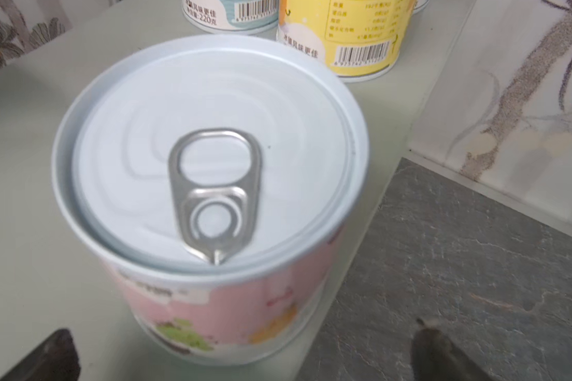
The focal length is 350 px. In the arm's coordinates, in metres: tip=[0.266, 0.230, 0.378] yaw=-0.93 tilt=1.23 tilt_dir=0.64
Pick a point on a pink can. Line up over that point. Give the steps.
Pink can: pixel (207, 196)
Going straight down, the gripper lands at: (240, 350)
Gap right in the image ~ -0.007 m
Gap up in the image ~ 0.018 m
Image right, in the arm's axes = (cos(yaw), sin(yaw)) = (cos(-0.93), sin(-0.93)) = (0.598, -0.802)
Image up, in the arm's axes = (-sin(yaw), cos(yaw)) = (0.802, 0.598)
Move = gap right * image right + gap up * image up = -0.007 * (0.598, -0.802) + 0.018 * (0.802, 0.598) = (0.010, 0.016) m
New position = tip + move = (0.266, 0.230) + (0.010, 0.016) = (0.276, 0.246) m
Length of the move = sqrt(0.010**2 + 0.016**2) = 0.019 m
Already lined up (within 0.02 m)? 0.019 < 0.02, so yes
